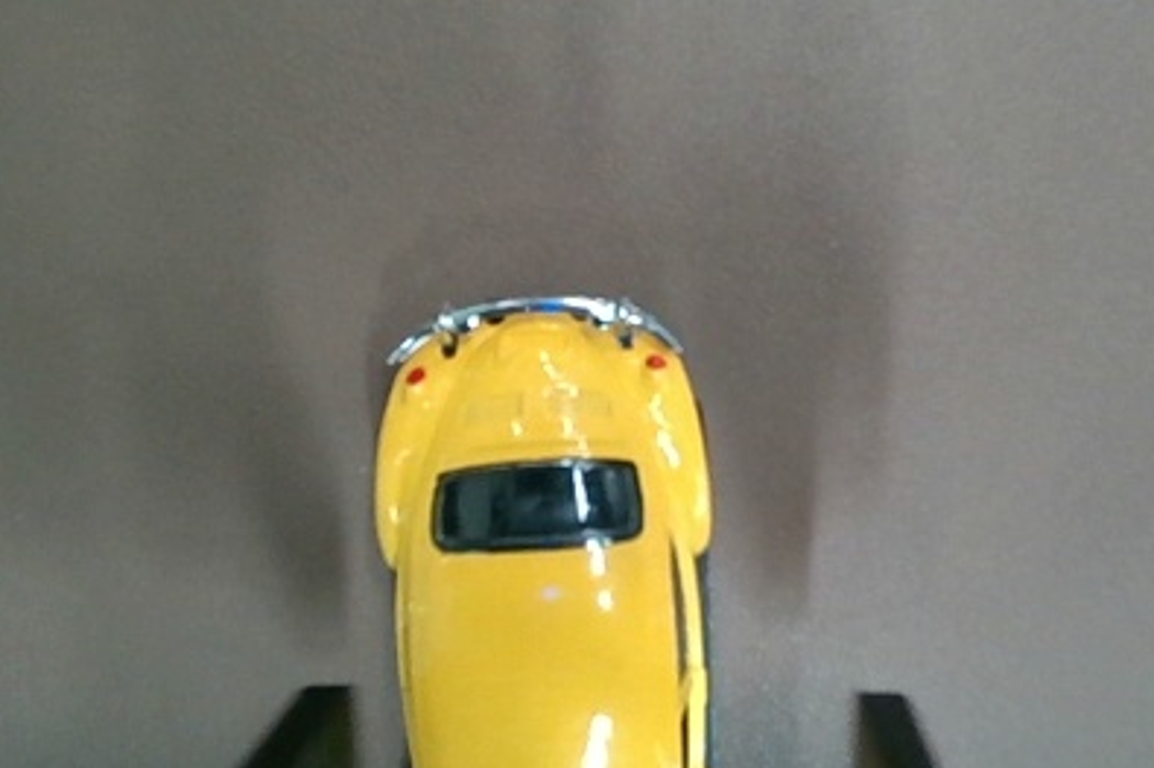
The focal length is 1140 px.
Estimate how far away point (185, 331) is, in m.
0.161
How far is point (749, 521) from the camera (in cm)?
17.4
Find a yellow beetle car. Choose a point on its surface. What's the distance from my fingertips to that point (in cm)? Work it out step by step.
Where the fingertips would meet: at (613, 740), depth ~ 16.4 cm
Yellow beetle car: at (541, 454), depth ~ 14.0 cm
Ahead = object depth - fingertip depth = 14.0 - 16.4 = -2.4 cm
Right of the fingertips ~ -0.7 cm
Down from the fingertips ~ -4.4 cm
Total distance = sqrt(ahead**2 + right**2 + down**2) = sqrt((-2.4)**2 + (-0.7)**2 + (-4.4)**2) = 5.1 cm
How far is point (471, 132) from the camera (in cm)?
16.0
